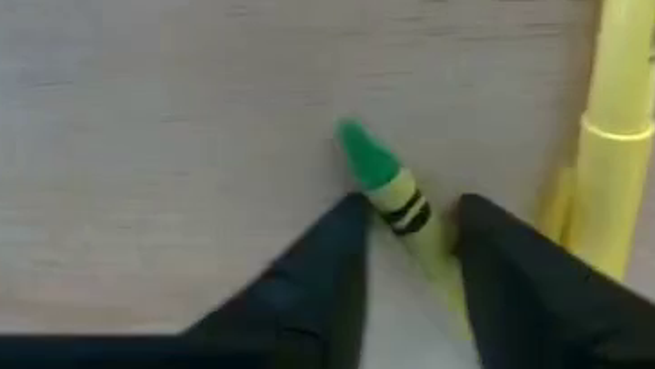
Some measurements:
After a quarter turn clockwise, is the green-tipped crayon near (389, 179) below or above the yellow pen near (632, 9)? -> above
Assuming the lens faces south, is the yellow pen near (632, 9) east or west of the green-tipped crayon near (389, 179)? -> west
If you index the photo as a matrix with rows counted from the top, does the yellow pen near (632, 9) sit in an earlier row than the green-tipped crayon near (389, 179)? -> yes
